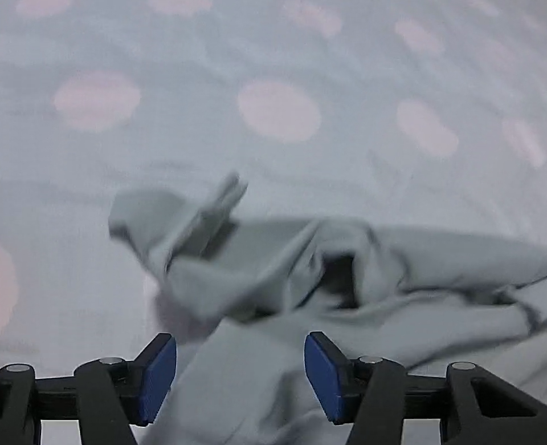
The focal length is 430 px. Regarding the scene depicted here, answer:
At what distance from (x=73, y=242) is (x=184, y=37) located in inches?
9.04

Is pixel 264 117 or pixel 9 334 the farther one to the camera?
pixel 264 117

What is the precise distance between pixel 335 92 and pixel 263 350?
25.4 cm

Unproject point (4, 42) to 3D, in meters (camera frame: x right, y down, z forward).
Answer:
(-0.255, -0.178, 0.325)

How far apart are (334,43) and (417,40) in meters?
0.132

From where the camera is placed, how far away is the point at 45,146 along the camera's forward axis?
0.898ft

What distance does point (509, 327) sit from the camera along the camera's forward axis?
9.06 inches

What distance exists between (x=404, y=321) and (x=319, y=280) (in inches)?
2.12

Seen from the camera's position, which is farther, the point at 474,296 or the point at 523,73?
the point at 523,73

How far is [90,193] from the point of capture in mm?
263

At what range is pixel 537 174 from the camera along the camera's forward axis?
39.8cm

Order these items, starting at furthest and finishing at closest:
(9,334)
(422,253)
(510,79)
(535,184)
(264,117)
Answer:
(510,79)
(535,184)
(264,117)
(422,253)
(9,334)

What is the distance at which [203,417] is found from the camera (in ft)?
0.605

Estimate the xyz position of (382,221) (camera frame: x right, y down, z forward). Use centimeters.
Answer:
(8.0, -0.1, 30.7)

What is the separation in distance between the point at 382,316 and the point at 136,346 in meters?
0.136

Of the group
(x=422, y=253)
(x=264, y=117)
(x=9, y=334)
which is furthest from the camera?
(x=264, y=117)

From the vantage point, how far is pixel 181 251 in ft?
0.740

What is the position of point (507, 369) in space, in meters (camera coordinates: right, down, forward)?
(0.141, 0.085, 0.215)

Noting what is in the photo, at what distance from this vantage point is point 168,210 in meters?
0.253

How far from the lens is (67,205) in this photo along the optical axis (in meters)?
0.254

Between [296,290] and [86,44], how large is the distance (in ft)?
0.962

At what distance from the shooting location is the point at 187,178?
0.940 feet

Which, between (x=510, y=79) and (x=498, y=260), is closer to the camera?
(x=498, y=260)
